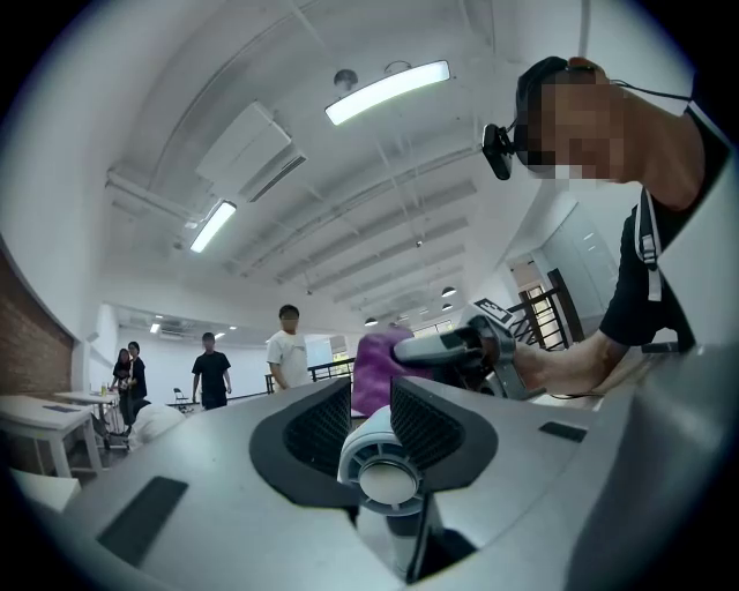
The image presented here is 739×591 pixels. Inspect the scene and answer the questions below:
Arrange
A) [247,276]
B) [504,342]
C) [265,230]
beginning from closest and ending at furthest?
[504,342] < [265,230] < [247,276]

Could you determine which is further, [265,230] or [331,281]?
[331,281]

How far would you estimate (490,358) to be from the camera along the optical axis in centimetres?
17.6

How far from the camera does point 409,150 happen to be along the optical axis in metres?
2.116

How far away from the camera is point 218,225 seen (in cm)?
170.0

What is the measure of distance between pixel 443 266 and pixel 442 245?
1.100 meters

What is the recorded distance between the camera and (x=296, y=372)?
4.866 feet

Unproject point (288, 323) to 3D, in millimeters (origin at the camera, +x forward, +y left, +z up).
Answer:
(1603, 776, -281)

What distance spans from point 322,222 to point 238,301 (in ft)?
8.484

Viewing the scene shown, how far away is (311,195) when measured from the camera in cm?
244.8

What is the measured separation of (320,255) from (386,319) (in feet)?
11.779

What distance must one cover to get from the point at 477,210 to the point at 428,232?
1357 mm

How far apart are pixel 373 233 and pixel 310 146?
6.906 feet

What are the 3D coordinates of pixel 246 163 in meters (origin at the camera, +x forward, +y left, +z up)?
(1.180, 1.105, 1.199)

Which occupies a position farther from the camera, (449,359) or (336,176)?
(336,176)

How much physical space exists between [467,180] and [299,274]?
425.5 centimetres

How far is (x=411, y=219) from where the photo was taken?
341.8cm

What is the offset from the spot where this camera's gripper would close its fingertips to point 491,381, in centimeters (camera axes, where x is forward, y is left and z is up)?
(4.7, -12.6, -4.1)

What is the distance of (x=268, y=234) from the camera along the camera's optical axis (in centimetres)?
288.3

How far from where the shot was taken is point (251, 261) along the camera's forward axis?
318.2cm

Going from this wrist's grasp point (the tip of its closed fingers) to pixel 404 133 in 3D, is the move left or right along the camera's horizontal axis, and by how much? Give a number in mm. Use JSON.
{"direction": "right", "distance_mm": 484}

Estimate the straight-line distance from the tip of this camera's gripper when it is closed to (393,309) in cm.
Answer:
644.1

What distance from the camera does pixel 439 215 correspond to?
363.2cm

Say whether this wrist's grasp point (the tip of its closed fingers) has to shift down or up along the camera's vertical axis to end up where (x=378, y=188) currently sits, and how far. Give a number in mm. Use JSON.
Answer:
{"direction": "up", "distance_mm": 1776}

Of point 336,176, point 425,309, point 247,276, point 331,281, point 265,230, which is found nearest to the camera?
point 336,176

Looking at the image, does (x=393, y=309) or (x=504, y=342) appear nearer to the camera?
(x=504, y=342)

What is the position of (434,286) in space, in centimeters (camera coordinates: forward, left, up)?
(627.7, -246.9, 30.0)
